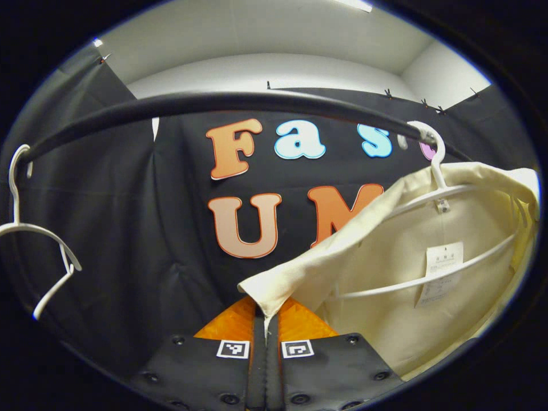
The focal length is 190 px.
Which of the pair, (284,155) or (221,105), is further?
(284,155)

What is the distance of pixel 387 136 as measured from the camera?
2.289 ft

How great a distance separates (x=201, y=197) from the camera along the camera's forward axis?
78.5cm

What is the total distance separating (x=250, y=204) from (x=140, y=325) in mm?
749

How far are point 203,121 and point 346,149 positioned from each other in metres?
0.735

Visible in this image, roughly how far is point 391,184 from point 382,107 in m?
0.508

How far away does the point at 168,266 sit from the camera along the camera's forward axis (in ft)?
2.268

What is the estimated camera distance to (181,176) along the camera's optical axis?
81.9 cm

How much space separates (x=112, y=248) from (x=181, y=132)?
74.9 centimetres

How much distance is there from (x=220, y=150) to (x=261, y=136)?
202 mm

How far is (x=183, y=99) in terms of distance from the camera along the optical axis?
0.264 feet

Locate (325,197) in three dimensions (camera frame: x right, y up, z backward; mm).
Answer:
(208, 35, -712)

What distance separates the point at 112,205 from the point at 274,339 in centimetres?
72.0

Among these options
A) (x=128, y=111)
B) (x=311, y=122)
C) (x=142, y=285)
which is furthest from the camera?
(x=311, y=122)

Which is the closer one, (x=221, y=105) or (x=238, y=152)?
(x=221, y=105)

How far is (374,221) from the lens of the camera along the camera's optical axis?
0.138 m

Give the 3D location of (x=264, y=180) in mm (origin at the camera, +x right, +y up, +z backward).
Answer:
(-39, 120, -750)

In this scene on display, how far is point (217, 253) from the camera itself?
2.546 feet

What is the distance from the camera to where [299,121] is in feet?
2.515

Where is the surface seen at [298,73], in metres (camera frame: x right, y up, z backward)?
(0.177, 0.983, -0.889)

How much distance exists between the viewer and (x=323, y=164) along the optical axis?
728 mm

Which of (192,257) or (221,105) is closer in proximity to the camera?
(221,105)

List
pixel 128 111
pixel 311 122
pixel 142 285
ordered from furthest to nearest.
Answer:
1. pixel 311 122
2. pixel 142 285
3. pixel 128 111
